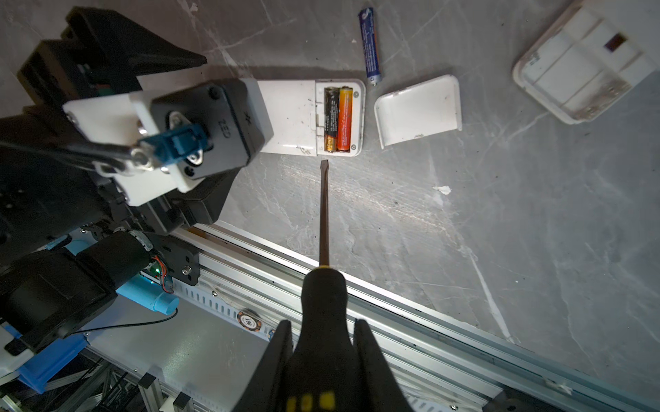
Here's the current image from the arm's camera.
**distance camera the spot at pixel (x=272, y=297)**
~32.7cm

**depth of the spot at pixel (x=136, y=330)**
~50.8cm

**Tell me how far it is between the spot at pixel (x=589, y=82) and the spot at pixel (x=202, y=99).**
~21.3cm

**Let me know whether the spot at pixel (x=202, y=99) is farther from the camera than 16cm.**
no

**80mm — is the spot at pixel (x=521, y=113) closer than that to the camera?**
no

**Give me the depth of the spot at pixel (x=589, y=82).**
~13.6cm

